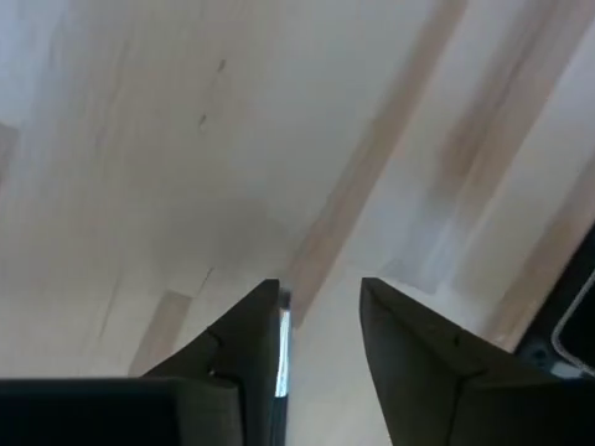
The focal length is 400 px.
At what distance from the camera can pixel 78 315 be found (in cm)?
10.2

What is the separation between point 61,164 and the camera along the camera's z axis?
90 mm

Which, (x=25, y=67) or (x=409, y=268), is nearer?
(x=25, y=67)

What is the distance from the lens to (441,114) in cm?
11.8

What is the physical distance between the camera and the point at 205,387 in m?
0.040

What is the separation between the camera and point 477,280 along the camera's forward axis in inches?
5.73

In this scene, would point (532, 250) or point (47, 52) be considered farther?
point (532, 250)

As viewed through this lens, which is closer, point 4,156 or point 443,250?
point 4,156

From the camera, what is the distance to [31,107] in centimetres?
8.5

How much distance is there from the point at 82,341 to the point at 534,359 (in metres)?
0.166

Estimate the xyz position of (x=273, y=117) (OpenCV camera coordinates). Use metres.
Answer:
(-0.006, -0.027, 0.103)

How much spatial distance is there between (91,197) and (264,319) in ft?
0.170

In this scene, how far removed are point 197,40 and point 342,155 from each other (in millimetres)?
47

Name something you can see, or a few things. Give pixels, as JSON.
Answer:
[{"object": "silver ferrule", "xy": [285, 353]}]

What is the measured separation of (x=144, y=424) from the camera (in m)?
0.035

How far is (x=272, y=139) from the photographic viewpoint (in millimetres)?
104

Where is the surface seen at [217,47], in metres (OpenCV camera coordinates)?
(-0.019, -0.041, 0.093)
